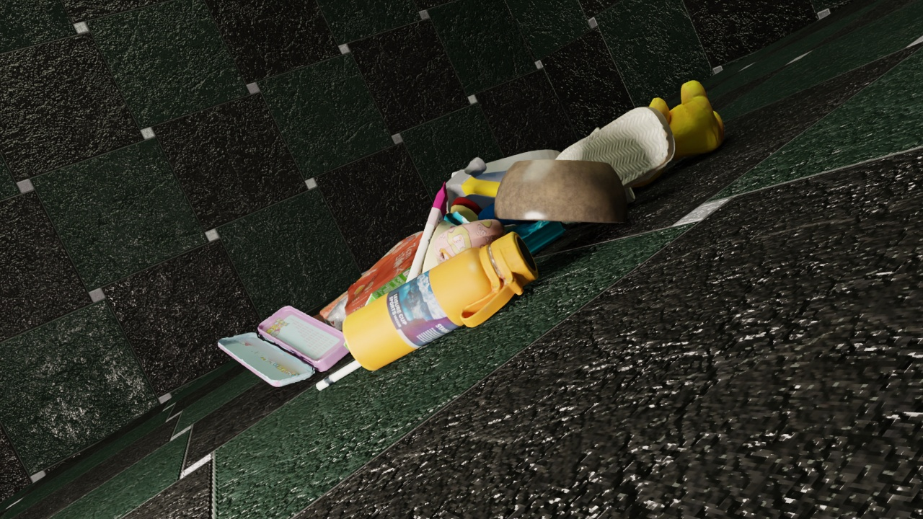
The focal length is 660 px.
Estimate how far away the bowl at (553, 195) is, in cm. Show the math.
Edge pixels: (497, 192), (627, 197)
Actual span parallel to the image plane ≈ 16.1 cm
Span in the image = √((627 − 497)² + (197 − 192)²) = 130 px
Depth = focal length × actual span / span in the image = 660 × 16.1 / 130 = 81.7 cm
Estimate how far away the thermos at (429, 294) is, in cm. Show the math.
Edge pixels: (352, 352), (531, 254)
Actual span parallel to the image plane ≈ 23.8 cm
Span in the image = √((531 − 352)² + (352 − 254)²) = 204 px
Depth = focal length × actual span / span in the image = 660 × 23.8 / 204 = 77.0 cm
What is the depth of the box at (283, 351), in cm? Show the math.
Edge pixels: (217, 342), (348, 352)
Actual span parallel to the image plane ≈ 21.5 cm
Span in the image = √((348 − 217)² + (352 − 342)²) = 131 px
Depth = focal length × actual span / span in the image = 660 × 21.5 / 131 = 108.3 cm
